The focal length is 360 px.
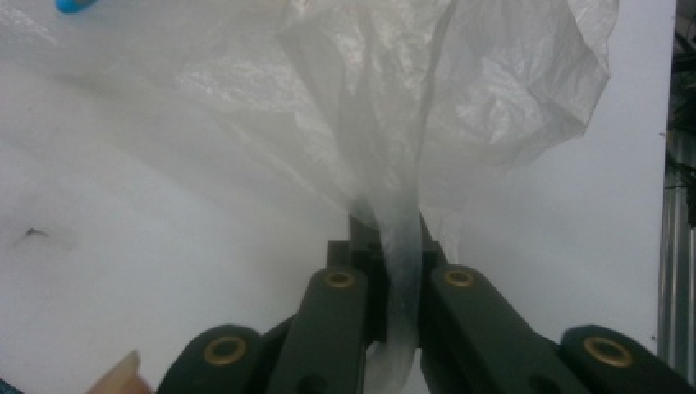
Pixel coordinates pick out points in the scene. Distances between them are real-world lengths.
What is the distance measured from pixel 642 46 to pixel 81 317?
0.36 meters

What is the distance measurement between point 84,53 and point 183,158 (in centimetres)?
10.1

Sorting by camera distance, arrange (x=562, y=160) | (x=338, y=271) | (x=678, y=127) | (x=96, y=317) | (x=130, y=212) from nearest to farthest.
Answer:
1. (x=338, y=271)
2. (x=96, y=317)
3. (x=130, y=212)
4. (x=562, y=160)
5. (x=678, y=127)

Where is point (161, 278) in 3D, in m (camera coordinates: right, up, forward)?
(-0.079, -0.035, 0.152)

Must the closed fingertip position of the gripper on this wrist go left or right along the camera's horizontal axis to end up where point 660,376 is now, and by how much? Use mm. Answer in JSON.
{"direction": "right", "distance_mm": 34}

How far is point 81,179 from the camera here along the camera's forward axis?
17.1 centimetres

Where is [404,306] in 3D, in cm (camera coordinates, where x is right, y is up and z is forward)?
(1.3, -2.4, 8.0)

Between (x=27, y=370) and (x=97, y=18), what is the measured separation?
7.93 inches

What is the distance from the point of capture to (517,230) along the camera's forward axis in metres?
0.17

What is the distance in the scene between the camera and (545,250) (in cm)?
17.1

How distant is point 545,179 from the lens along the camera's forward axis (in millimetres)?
190

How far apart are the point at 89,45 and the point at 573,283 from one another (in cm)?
29.4

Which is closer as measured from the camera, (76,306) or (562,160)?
(76,306)

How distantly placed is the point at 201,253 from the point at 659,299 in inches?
8.67

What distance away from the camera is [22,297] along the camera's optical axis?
14.4 cm

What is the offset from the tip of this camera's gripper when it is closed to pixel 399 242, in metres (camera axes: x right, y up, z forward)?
(0.004, -0.004, -0.027)

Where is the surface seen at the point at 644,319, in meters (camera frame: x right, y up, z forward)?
(0.133, -0.055, 0.158)

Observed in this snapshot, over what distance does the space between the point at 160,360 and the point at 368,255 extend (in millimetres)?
107

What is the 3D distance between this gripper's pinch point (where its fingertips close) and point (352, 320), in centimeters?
5.5

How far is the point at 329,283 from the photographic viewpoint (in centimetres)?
7.2

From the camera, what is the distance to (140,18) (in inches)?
8.82

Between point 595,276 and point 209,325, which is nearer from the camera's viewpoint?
point 209,325

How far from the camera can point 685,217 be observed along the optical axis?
38.92 inches

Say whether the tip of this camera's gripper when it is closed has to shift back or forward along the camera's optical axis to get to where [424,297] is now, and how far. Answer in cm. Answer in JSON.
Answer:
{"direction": "back", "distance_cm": 3.7}

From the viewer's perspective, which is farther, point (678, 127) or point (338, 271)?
point (678, 127)

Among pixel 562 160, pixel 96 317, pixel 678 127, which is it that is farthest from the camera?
pixel 678 127

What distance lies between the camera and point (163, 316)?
0.14 meters
